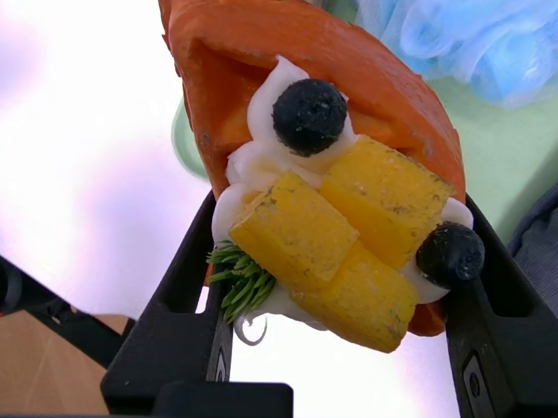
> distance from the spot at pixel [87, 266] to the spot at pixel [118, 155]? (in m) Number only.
0.105
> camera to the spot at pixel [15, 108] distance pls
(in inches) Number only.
14.9
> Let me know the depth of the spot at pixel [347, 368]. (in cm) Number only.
29.3
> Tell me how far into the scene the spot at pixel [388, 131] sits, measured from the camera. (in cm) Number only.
8.7
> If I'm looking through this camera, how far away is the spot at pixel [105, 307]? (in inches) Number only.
14.3
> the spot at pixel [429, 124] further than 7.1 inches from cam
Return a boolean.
False
